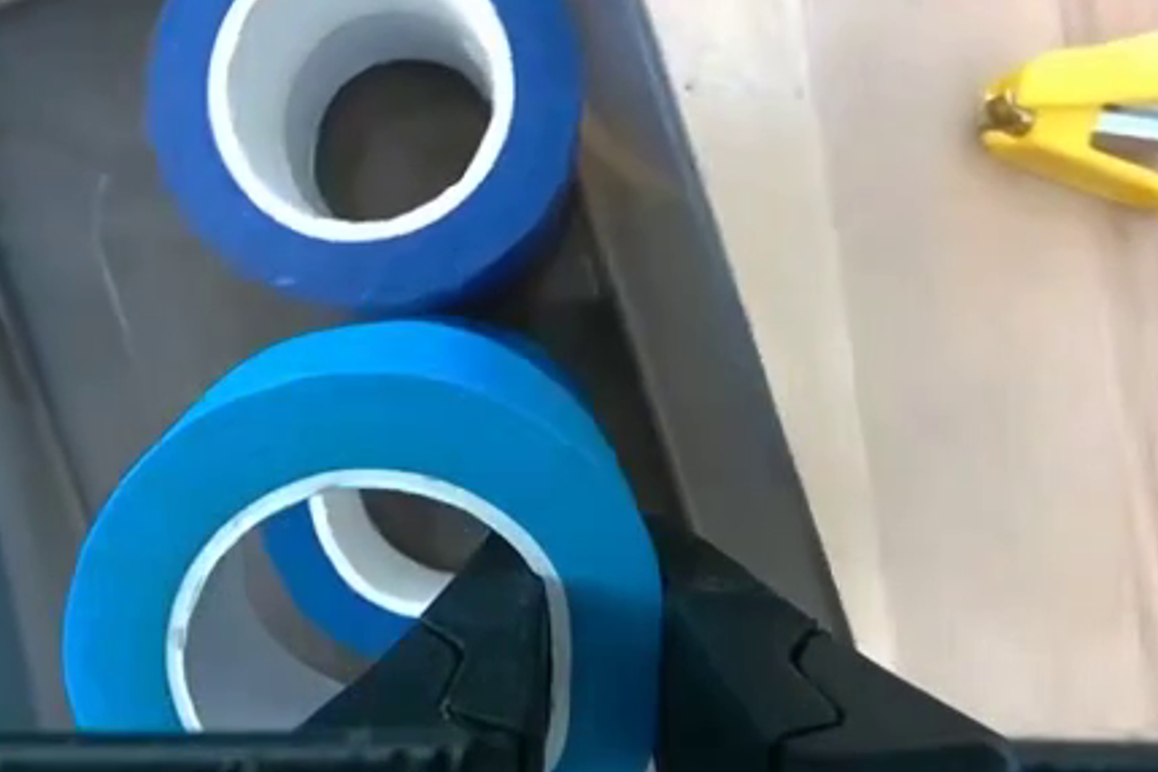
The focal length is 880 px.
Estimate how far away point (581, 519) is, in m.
0.08
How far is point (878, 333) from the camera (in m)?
0.17
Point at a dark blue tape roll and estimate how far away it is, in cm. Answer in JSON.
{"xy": [419, 268], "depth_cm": 12.1}
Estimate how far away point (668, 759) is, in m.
0.09
